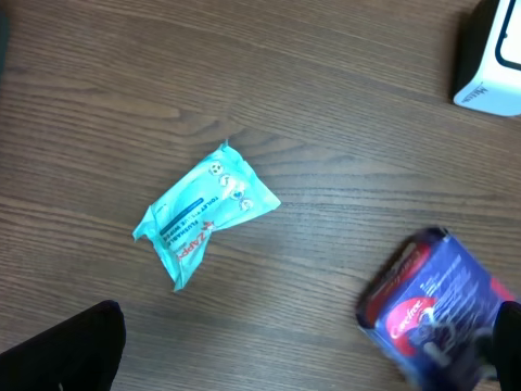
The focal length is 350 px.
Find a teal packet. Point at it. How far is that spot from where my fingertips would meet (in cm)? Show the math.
Where the fingertips would meet: at (298, 321), depth ≈ 9.5 cm
Teal packet: at (219, 196), depth ≈ 32.9 cm
Ahead = object depth − fingertip depth = 32.9 − 9.5 = 23.4 cm
Right of the fingertips ≈ -7.6 cm
Down from the fingertips ≈ -3.4 cm
Total distance = √(ahead² + right² + down²) = √(23.4² + (-7.6)² + (-3.4)²) = 24.8 cm
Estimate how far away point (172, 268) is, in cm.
33.1
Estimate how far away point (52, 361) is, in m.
0.067
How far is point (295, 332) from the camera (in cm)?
35.5
